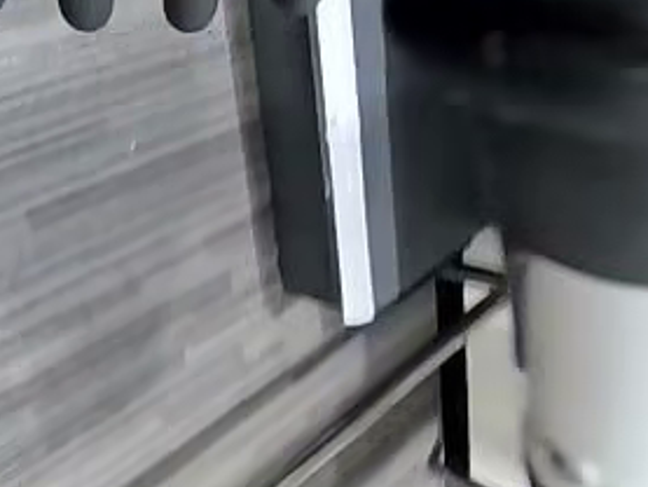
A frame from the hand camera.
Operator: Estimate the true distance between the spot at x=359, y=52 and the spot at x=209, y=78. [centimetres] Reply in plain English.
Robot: The estimated distance from the spot at x=209, y=78 to the spot at x=359, y=52 is 16.0 cm.
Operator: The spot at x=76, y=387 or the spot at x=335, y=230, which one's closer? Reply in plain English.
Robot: Between the spot at x=335, y=230 and the spot at x=76, y=387, the lens is nearest to the spot at x=76, y=387.
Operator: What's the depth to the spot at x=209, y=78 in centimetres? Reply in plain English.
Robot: The spot at x=209, y=78 appears at a camera distance of 77.3 cm.
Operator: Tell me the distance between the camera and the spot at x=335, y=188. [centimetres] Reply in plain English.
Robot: In this image, the depth of the spot at x=335, y=188 is roughly 83.3 cm.
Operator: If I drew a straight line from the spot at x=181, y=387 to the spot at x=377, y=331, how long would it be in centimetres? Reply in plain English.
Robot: From the spot at x=181, y=387 to the spot at x=377, y=331 it is 36.8 cm.
